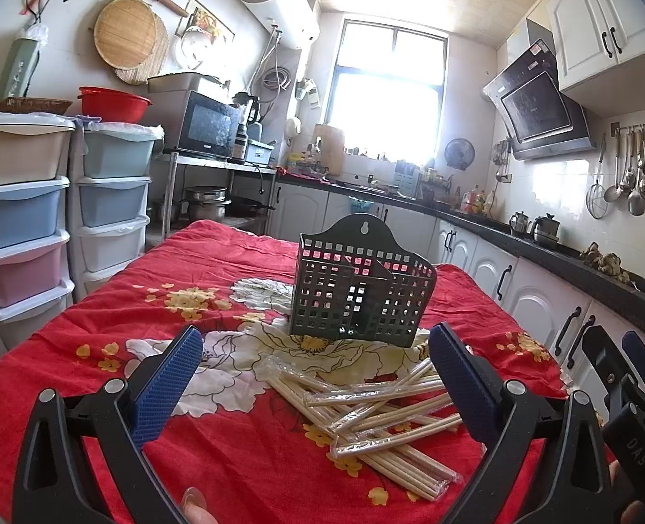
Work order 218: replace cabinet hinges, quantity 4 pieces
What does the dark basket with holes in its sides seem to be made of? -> Plastic
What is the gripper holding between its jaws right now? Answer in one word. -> Nothing
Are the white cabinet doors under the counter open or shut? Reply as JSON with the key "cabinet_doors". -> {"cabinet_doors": "shut"}
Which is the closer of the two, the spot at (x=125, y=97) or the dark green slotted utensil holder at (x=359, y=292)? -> That would be the dark green slotted utensil holder at (x=359, y=292).
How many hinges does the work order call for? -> The work order calls for 4 pieces.
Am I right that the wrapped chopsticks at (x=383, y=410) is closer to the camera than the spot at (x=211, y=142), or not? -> yes
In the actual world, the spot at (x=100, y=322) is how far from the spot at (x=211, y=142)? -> Roughly 1.089 metres.
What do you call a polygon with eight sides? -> An octagon
